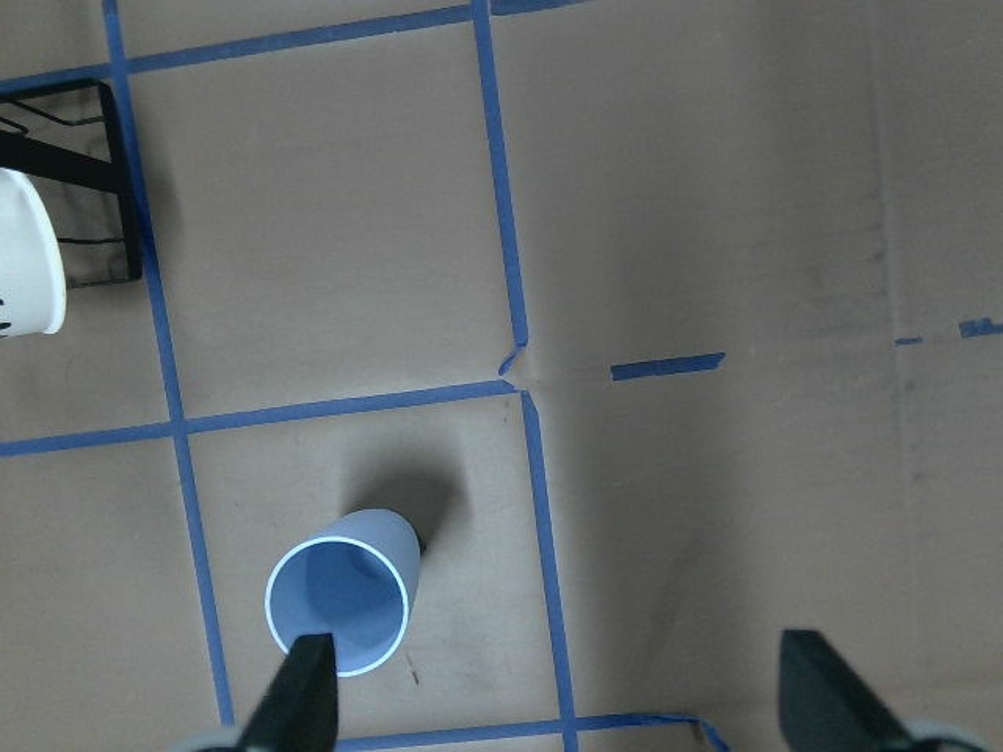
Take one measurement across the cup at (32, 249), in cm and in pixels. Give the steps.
Physical span ≈ 7.7 cm
Endpoints: (32, 187), (32, 332)
Span in the image = 332 − 187 = 145 px
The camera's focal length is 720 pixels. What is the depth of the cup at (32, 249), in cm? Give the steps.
Depth = focal length × physical span ÷ span in the image = 720 × 7.7 ÷ 145 = 38.2 cm
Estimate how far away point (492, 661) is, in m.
0.498
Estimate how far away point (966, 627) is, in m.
0.478
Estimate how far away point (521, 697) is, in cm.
50.0
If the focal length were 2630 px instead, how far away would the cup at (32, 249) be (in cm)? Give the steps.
Depth = focal length × physical span ÷ span in the image = 2630 × 7.7 ÷ 145 = 139.7 cm
